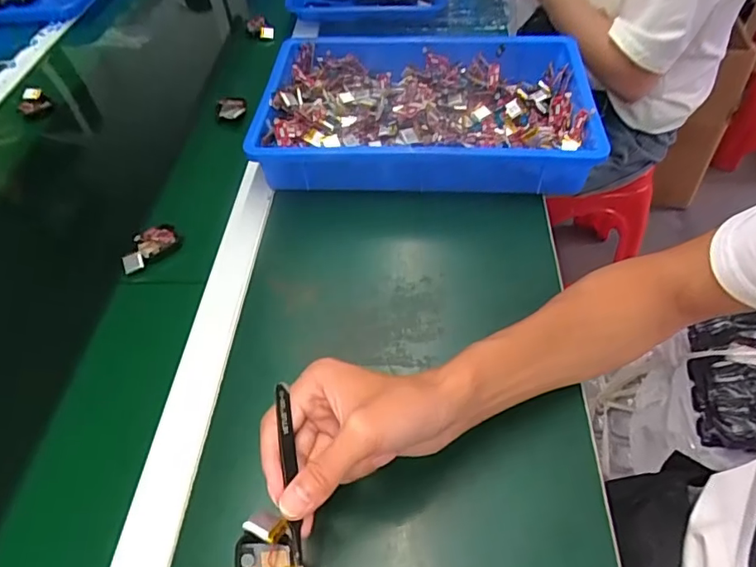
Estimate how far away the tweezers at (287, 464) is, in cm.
32.5
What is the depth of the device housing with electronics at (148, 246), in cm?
56.0
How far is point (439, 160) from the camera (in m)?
0.604
